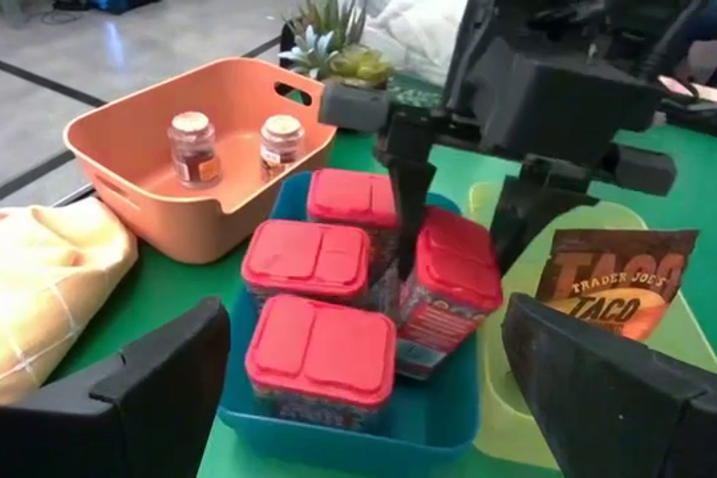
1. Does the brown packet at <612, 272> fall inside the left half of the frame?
No
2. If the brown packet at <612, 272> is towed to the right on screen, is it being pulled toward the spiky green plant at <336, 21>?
No
